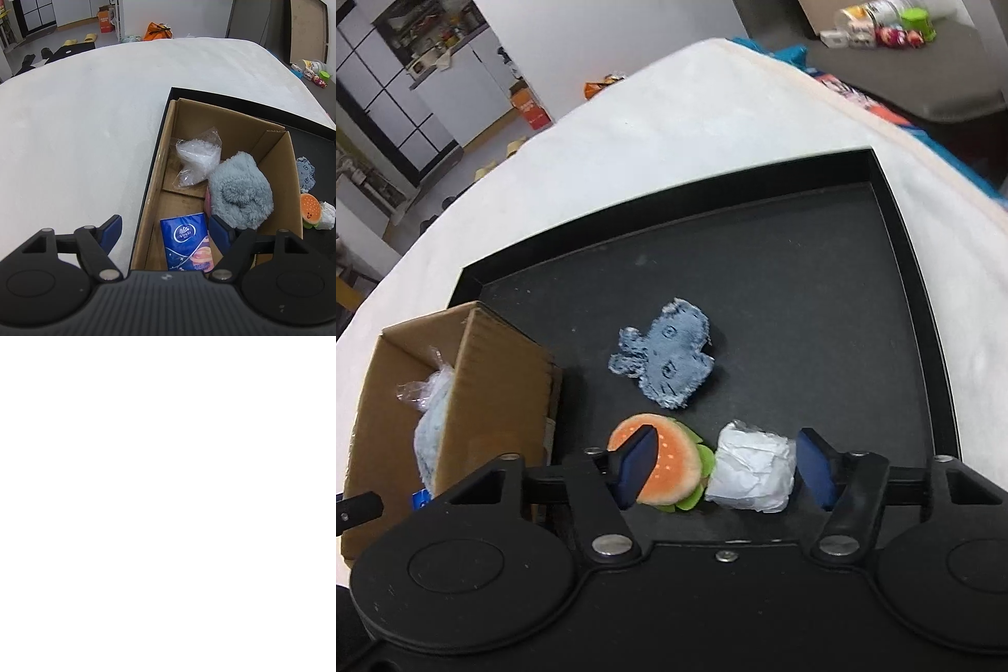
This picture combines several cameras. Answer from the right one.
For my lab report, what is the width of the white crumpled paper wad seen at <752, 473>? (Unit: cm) 3.9 cm
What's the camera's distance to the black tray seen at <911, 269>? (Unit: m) 0.191 m
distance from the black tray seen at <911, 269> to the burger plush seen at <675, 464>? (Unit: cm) 16.2 cm
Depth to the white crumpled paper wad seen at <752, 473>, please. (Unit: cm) 17.3 cm
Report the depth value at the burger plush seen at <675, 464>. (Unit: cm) 18.1 cm
